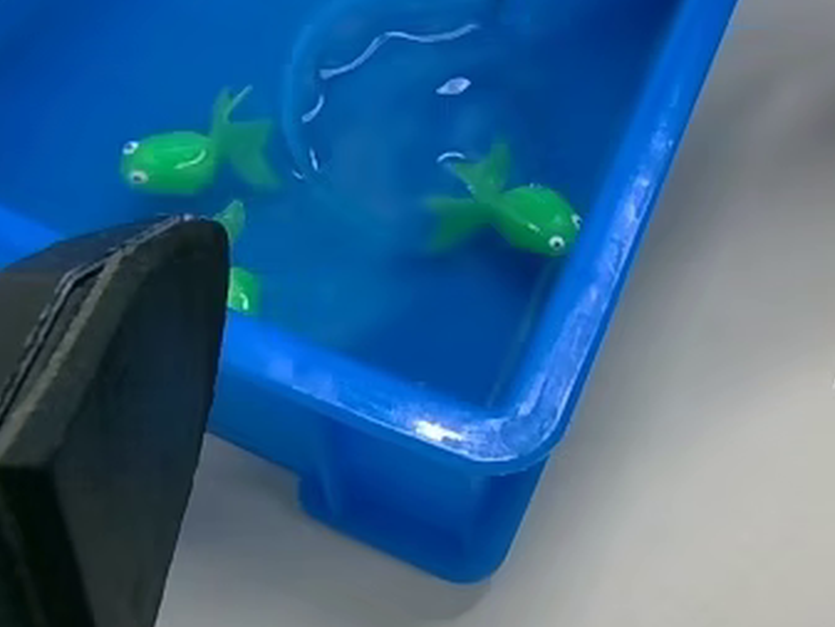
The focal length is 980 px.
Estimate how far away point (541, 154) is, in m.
0.25
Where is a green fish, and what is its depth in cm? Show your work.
Position in the image: (169, 164)
Edges: (122, 150), (268, 137)
Apparent size = √((268 − 122)² + (150 − 137)²) = 147 px
Actual size ≈ 3.4 cm
Distance from the camera = focal length × actual size ÷ apparent size = 980 × 3.4 ÷ 147 = 22.7 cm
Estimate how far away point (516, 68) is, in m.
0.26
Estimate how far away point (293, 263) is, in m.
0.23
